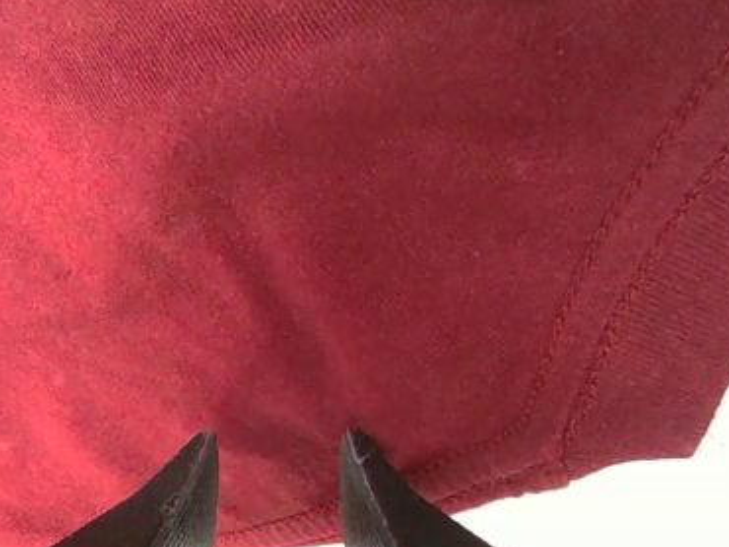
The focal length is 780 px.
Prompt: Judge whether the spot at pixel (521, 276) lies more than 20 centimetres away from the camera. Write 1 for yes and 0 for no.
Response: 0

